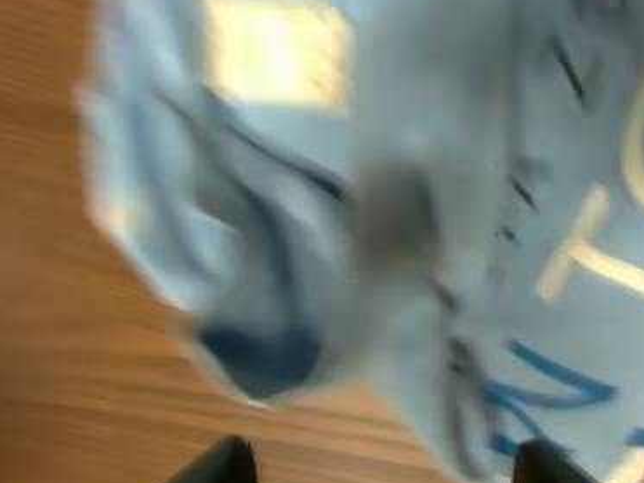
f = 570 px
Depth reading at the spot at (608, 449) in inches?
Answer:
8
I want to know how far the spot at (249, 105) is from the camera. I need it in inches.
Answer:
8
If I'm looking through this camera, how far away is the spot at (72, 186) in inches?
Answer:
10
How far does the spot at (537, 152) lie from the point of view of this shot in inches?
Answer:
7
Looking at this photo, what's the depth of the spot at (283, 44) in inches?
Answer:
8
